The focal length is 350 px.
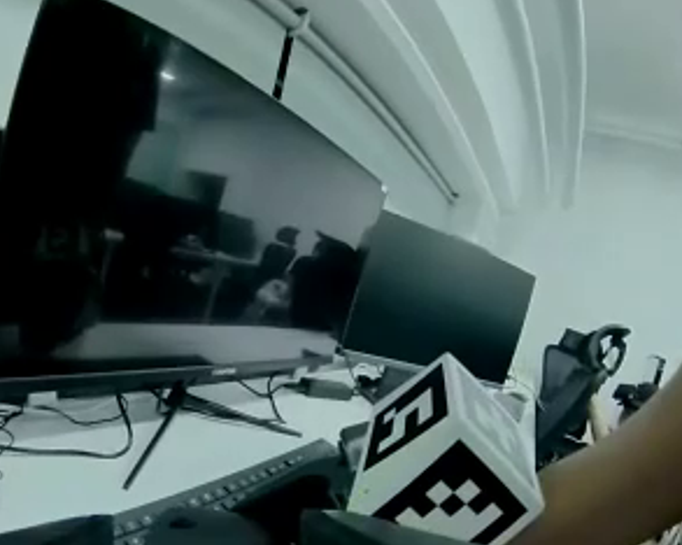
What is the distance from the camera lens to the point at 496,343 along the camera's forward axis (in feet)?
3.164

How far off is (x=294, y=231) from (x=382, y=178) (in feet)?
3.986

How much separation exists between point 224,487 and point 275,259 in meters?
0.307

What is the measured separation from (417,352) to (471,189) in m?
1.758

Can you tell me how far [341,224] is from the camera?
2.012ft

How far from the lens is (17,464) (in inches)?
8.75

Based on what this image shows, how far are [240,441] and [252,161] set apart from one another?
1.290ft

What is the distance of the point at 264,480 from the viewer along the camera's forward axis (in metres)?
0.367

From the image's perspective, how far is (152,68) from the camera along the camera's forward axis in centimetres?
28.0

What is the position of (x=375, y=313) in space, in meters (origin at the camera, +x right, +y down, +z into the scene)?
(0.077, 0.087, 0.788)

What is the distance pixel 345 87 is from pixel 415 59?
0.893 ft

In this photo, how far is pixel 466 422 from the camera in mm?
134

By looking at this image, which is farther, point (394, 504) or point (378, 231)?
point (378, 231)

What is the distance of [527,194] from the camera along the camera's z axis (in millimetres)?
3153

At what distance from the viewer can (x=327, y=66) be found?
118.6 centimetres

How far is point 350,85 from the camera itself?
1303 millimetres

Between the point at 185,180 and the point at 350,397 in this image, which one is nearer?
the point at 185,180

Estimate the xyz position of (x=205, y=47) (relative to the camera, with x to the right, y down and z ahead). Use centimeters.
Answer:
(-28.9, -57.4, 78.7)

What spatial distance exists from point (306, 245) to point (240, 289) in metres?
0.139

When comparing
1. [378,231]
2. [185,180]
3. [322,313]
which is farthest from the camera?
[378,231]

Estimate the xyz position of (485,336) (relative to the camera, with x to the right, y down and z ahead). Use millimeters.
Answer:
(380, 154, 942)

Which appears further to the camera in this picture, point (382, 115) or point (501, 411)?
point (382, 115)

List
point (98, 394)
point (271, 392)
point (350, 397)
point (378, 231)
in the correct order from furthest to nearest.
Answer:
point (350, 397)
point (378, 231)
point (271, 392)
point (98, 394)
